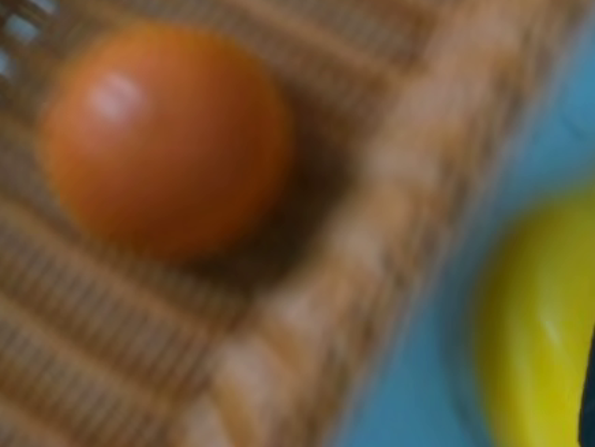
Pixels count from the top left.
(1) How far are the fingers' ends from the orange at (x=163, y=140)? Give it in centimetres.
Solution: That's about 11 centimetres.
